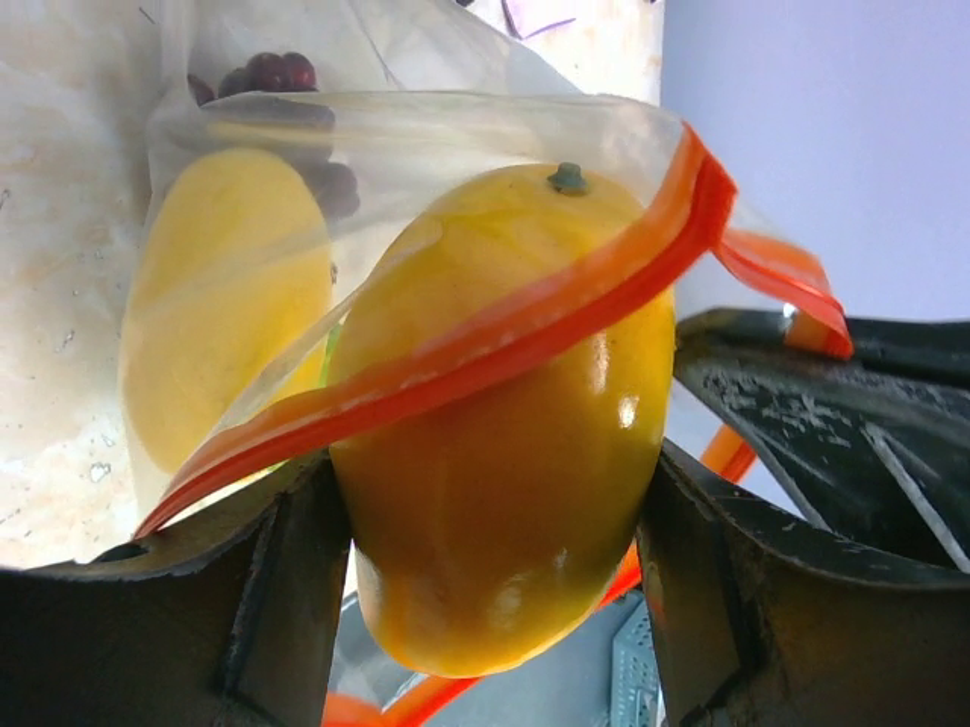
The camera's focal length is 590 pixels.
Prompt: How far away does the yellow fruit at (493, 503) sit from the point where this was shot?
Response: Approximately 10.3 centimeters.

